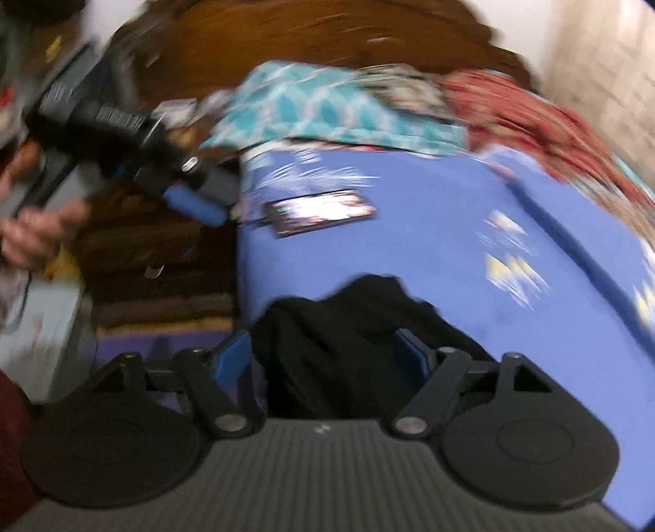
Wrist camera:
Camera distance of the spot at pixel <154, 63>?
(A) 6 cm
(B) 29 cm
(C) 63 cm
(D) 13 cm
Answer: C
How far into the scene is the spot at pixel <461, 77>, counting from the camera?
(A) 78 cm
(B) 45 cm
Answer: A
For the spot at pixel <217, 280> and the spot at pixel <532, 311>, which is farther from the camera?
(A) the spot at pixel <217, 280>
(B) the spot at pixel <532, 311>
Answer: A
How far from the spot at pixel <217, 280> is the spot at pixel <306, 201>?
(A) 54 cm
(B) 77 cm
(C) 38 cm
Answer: C
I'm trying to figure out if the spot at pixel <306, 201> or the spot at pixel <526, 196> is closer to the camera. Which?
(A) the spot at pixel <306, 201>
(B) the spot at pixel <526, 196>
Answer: A
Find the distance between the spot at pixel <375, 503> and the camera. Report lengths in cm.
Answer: 4 cm
